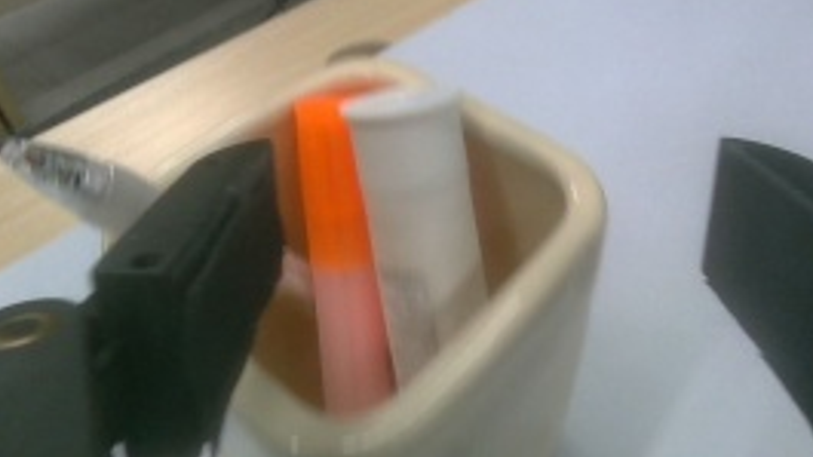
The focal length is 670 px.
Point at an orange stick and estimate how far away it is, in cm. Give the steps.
Pixel: (335, 234)
Endpoints: (308, 257), (369, 250)
Apparent size = √((369 − 308)² + (257 − 250)²) = 61 px
Real size ≈ 1.4 cm
Depth = focal length × real size / apparent size = 670 × 1.4 / 61 = 15.4 cm
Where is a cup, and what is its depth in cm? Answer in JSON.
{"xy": [544, 262], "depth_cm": 11.7}
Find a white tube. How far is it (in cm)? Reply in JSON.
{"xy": [415, 219], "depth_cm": 13.8}
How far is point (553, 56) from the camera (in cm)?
35.1
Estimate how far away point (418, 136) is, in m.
0.134
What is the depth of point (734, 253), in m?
0.093
